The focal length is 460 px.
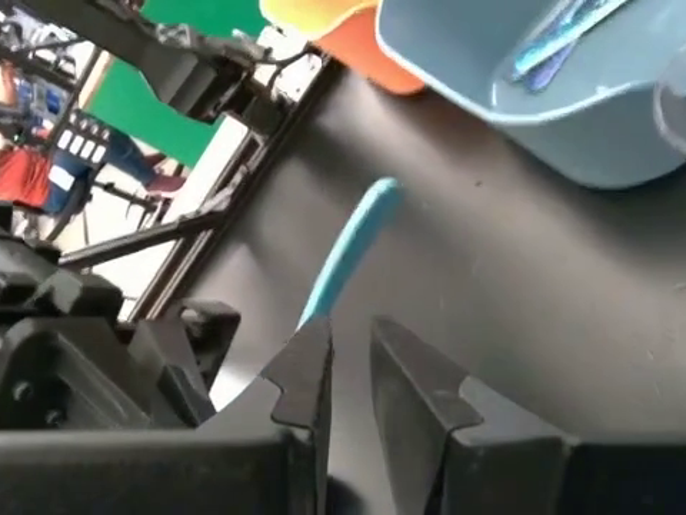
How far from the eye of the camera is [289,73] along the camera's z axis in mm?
556

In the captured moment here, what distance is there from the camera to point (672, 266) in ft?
0.840

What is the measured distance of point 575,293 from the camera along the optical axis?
28.5cm

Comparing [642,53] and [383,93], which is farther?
[383,93]

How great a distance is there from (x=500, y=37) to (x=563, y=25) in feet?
0.135

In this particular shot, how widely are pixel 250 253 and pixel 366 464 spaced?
28.2cm

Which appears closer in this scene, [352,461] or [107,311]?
[107,311]

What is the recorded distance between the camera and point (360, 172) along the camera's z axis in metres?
0.452

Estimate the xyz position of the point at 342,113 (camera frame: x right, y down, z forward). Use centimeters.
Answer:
(-0.2, -15.4, 50.1)

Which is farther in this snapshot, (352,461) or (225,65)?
(225,65)

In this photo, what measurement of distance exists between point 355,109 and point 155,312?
384 millimetres

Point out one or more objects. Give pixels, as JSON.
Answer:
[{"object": "teal-blue handle", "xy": [350, 265]}]

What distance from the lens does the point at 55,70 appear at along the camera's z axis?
1875 millimetres

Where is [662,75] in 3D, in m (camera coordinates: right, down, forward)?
(0.124, -0.071, 0.188)

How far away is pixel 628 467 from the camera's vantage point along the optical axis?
0.037 m

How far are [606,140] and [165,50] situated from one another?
0.382m

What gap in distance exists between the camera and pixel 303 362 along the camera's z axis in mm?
76

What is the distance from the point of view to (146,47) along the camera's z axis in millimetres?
423
